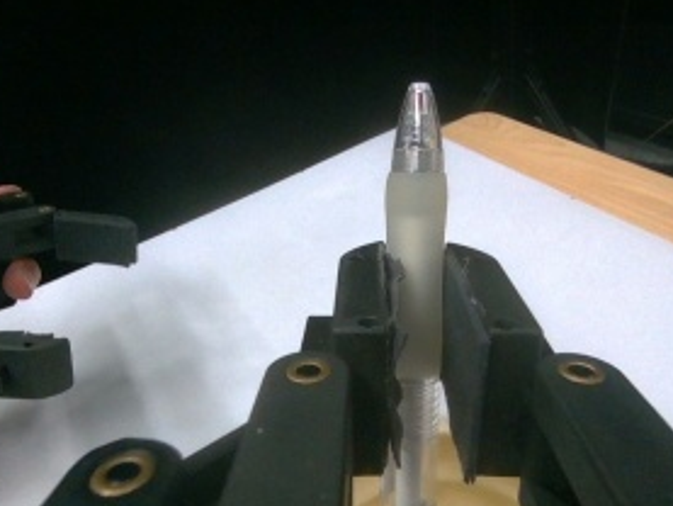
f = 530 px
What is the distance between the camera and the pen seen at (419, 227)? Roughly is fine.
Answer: 0.09 m.
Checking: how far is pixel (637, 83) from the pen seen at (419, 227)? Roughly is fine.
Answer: 1.61 m.
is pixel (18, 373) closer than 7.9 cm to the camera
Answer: No.
